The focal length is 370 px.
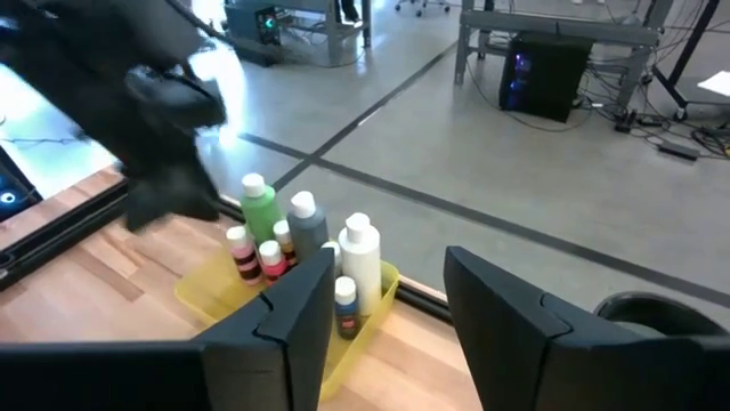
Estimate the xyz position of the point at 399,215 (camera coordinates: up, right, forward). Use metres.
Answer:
(-0.070, 0.185, 1.896)

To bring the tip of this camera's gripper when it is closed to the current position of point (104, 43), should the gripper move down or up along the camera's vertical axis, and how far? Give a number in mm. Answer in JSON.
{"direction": "up", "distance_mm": 124}

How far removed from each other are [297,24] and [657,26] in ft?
8.972

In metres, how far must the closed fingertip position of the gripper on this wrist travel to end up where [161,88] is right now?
0.276

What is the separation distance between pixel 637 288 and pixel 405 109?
1.810m

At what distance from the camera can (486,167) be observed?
216.5 cm

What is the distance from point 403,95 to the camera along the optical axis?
2910mm

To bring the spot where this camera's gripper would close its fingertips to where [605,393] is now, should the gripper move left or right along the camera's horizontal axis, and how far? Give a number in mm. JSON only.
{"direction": "right", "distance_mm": 20}

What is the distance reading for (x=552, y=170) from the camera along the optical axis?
83.12 inches

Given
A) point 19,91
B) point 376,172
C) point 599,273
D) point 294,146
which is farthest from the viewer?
point 19,91

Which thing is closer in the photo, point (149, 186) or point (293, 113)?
point (149, 186)

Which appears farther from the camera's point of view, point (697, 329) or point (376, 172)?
point (376, 172)

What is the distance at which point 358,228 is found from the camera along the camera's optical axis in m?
0.426

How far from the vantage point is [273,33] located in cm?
338.3

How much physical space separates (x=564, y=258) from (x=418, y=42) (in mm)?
2825

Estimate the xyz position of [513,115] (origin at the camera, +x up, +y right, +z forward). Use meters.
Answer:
(0.595, 1.050, 2.585)

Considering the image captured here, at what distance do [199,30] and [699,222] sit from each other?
226.9 centimetres

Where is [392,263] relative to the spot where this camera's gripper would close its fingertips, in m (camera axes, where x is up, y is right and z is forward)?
(-0.256, 0.121, 1.550)

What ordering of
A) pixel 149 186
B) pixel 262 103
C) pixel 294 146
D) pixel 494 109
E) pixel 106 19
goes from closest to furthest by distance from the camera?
pixel 106 19
pixel 149 186
pixel 294 146
pixel 494 109
pixel 262 103

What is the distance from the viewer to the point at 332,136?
8.213 feet

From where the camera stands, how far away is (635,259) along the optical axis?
5.270ft

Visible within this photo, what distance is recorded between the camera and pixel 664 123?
2367 mm

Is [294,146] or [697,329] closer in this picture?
[697,329]

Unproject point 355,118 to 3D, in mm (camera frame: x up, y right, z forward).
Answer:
(597, -57, 2679)

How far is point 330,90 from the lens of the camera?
304.4 centimetres

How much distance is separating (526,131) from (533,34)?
600 mm

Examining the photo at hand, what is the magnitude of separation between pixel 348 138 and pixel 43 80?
2.250 meters
